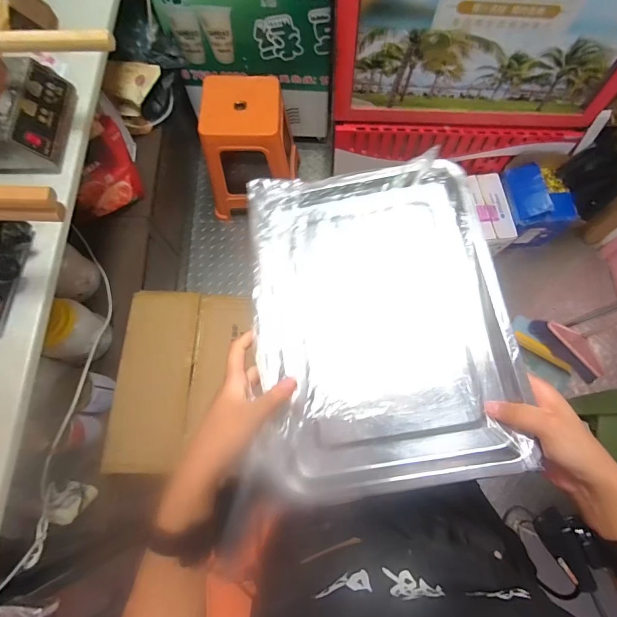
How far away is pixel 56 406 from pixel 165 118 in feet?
3.271

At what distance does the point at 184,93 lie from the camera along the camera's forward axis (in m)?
1.542

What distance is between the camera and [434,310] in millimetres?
416

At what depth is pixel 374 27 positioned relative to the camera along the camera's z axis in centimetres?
101.9

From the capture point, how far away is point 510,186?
1.447 meters

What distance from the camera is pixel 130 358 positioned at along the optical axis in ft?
3.348

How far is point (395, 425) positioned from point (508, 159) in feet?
4.881

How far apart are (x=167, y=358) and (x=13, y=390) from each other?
1.143ft

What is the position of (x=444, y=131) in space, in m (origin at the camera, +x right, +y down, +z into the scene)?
(0.506, -0.648, 1.322)

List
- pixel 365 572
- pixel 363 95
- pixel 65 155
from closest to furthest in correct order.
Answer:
pixel 365 572 < pixel 65 155 < pixel 363 95

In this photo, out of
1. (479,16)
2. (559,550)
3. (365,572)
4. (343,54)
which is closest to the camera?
(365,572)

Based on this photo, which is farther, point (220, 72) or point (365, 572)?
point (220, 72)

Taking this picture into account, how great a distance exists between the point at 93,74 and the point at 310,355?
924 millimetres

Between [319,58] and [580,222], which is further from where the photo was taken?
[580,222]

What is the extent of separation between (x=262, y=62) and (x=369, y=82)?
0.470 meters

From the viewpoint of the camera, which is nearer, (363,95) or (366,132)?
(363,95)

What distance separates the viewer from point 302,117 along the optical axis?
1.651 meters

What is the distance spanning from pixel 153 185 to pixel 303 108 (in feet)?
2.387

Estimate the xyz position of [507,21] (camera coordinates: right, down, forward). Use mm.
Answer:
(548, -784, 963)

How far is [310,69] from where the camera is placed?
4.645 ft

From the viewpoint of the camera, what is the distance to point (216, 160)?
1.363 meters

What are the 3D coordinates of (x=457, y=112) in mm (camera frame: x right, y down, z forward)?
(527, -686, 1258)

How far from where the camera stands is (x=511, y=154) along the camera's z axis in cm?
140.7
